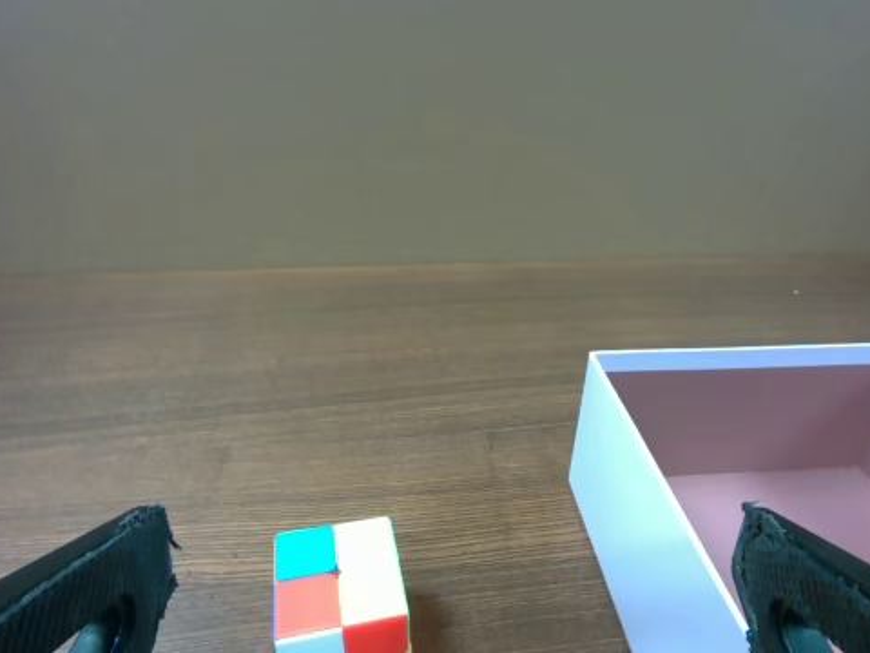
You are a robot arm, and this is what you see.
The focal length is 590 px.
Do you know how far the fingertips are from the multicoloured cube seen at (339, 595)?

152 mm.

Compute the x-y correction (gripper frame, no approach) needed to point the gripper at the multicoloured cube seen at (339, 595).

44 mm to the left / 118 mm down.

